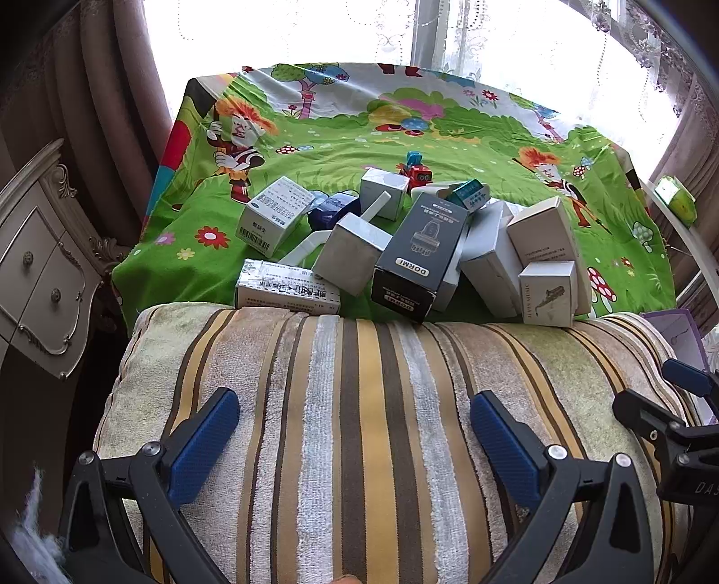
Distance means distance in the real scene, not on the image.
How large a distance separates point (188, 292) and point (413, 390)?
0.192 metres

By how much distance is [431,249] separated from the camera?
0.159 metres

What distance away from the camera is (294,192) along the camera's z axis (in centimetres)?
23.5

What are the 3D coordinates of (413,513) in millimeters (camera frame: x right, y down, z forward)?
(20, 67, 73)

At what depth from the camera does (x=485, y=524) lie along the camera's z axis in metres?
0.065

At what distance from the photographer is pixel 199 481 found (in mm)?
68

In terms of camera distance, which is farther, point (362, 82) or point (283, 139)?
point (362, 82)

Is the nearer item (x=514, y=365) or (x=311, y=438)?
(x=311, y=438)

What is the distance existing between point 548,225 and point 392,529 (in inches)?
8.65

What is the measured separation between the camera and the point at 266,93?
0.404m

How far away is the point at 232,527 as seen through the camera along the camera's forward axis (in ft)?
0.216

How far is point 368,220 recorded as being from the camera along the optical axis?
202 millimetres

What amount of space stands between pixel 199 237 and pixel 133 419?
7.16 inches

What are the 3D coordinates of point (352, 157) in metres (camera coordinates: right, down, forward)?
(-0.004, -0.231, 0.372)

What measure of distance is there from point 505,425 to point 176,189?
0.373 meters

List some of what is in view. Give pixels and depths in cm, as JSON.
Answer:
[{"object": "black box", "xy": [416, 256], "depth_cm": 15.6}, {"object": "bright green cartoon-printed cloth", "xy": [450, 135], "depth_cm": 45.4}, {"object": "striped towel", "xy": [360, 404], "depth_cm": 10.5}]

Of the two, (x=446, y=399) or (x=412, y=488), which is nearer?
(x=412, y=488)

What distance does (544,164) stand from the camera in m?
0.425
